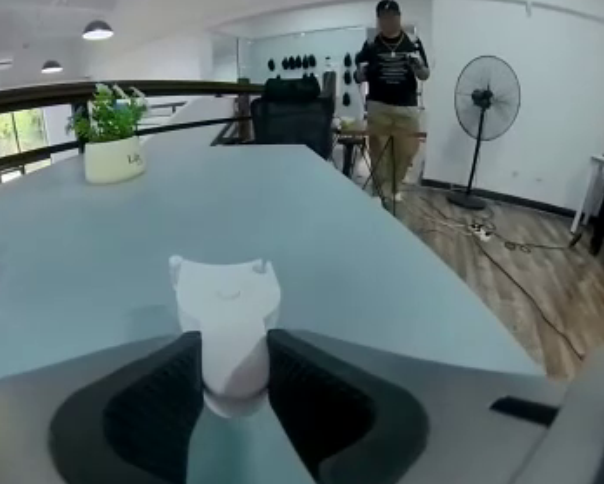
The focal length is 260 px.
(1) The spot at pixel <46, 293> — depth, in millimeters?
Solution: 144 mm.
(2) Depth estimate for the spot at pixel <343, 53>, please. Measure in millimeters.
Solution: 4228 mm.
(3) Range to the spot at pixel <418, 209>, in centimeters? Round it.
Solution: 252 cm.
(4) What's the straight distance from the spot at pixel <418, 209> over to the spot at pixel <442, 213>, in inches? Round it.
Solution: 9 in.
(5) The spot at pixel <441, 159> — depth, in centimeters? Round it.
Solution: 303 cm.
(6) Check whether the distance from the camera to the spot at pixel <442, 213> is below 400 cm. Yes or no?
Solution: Yes.
